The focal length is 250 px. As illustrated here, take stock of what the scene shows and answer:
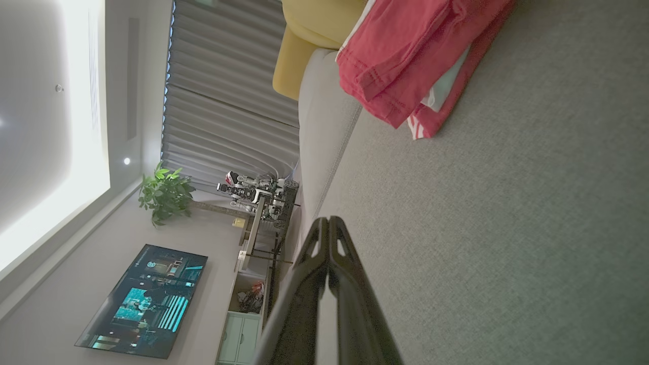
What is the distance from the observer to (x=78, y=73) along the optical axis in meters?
2.262

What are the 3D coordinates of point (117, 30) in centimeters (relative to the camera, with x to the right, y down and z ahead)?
(-225.0, -187.0, 258.8)

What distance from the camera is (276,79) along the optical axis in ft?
9.093

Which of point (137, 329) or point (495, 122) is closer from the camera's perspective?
point (495, 122)

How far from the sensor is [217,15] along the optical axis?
311.1cm

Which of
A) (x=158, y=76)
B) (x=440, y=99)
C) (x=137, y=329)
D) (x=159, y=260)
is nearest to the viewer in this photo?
(x=440, y=99)

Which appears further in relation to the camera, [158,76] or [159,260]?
[158,76]

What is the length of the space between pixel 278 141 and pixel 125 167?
2203 millimetres

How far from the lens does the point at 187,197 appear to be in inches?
141.61

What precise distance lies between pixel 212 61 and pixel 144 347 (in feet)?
11.282

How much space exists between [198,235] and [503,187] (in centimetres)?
377.3

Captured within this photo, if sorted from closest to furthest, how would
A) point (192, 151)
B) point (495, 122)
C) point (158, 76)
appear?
point (495, 122) → point (158, 76) → point (192, 151)

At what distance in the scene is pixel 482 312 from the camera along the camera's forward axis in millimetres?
159

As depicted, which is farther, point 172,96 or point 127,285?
point 172,96

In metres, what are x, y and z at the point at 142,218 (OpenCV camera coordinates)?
(-2.448, 0.211, 3.311)

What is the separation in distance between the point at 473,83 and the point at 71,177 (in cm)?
368.5

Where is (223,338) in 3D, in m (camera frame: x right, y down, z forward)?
(-0.886, 1.181, 2.161)

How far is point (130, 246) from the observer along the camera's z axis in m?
2.894

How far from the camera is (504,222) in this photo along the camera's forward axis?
15.5 cm

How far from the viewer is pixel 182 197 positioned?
355.7 cm

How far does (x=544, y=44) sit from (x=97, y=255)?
3669mm

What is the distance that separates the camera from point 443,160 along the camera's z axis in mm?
209

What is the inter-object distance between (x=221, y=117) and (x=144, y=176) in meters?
1.620
